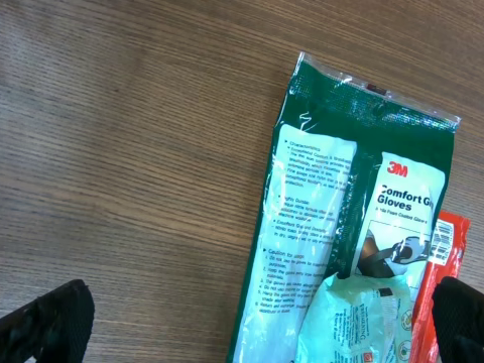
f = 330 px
[request] If I poke the package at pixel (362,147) on its right side, will it slide toward the centre of the photo?
[reply] yes
[request] To drag the package toward the middle of the image, which side of it do you hold, left or right?
[reply] left
